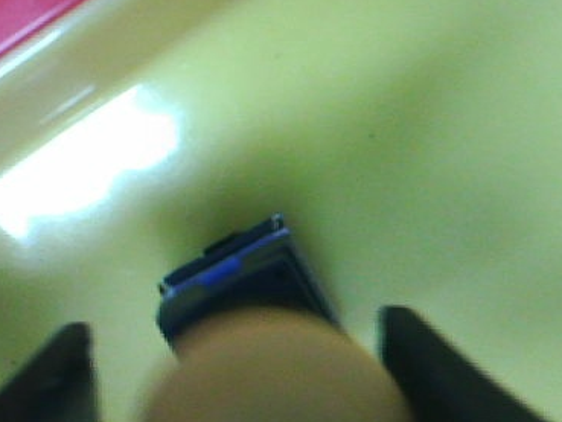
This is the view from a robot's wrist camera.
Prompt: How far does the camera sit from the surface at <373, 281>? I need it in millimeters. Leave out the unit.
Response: 165

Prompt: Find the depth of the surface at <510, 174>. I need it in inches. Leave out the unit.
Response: 6.5

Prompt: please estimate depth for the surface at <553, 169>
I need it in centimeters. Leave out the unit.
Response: 16.6

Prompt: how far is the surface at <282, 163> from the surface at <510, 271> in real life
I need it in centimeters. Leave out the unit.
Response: 5.7

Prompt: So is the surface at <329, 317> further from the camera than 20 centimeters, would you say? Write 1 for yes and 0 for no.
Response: 0

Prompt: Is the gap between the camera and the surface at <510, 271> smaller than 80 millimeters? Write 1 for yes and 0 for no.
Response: 0

